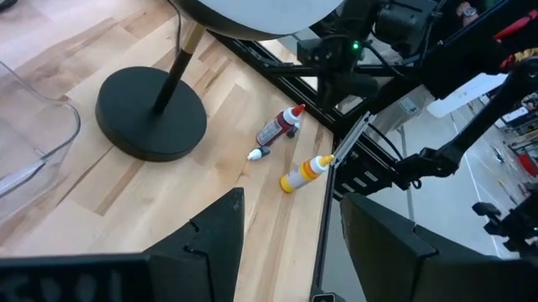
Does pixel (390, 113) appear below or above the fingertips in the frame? Above.
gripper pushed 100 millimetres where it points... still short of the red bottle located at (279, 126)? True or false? True.
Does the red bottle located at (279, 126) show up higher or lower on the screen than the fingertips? Higher.
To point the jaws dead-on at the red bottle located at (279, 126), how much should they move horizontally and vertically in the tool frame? 3 millimetres to the right, 62 millimetres down.
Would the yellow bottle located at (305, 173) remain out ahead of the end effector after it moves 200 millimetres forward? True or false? True.
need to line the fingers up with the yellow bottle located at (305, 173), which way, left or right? right
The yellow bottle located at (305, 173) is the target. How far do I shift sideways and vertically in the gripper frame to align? 46 millimetres to the right, 133 millimetres down.
